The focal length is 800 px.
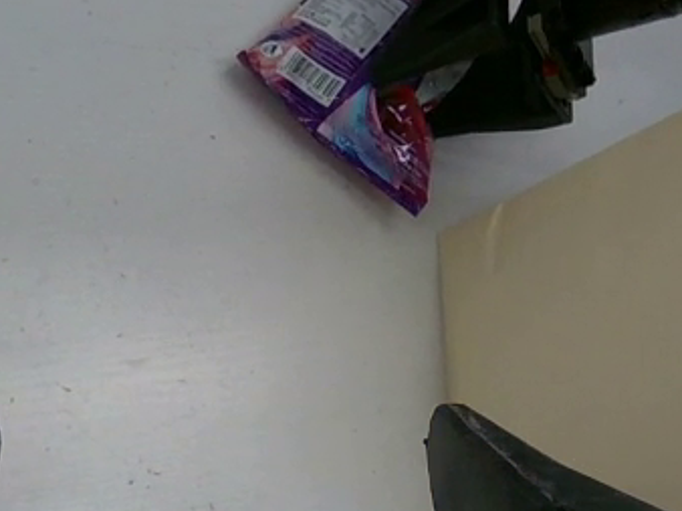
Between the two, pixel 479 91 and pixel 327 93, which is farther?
pixel 479 91

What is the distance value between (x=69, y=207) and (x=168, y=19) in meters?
0.13

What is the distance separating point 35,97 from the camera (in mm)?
391

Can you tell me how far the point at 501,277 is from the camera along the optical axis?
17.25 inches

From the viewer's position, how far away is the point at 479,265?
0.46 meters

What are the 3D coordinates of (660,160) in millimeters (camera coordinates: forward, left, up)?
(360, -134, 39)

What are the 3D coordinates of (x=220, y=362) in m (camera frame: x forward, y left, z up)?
(0.397, 0.061, -0.054)

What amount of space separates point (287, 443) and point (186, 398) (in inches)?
2.33

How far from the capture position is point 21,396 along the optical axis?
339 mm

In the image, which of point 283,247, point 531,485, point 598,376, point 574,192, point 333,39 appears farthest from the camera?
point 333,39

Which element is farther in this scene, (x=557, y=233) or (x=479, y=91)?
(x=479, y=91)

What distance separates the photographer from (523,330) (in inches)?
16.33

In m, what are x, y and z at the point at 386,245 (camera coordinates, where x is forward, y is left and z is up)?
(0.479, -0.026, 0.005)

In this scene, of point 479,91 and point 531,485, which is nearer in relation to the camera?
point 531,485

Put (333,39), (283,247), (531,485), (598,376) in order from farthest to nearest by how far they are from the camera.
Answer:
(333,39)
(283,247)
(598,376)
(531,485)

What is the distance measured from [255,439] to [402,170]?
0.17 meters

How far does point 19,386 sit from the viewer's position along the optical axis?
0.34 m

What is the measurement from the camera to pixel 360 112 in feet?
1.50

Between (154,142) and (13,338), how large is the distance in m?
0.13

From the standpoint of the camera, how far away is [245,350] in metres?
0.41

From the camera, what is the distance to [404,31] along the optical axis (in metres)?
0.45

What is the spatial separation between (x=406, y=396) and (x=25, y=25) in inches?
11.25

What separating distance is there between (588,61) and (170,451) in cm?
30.4
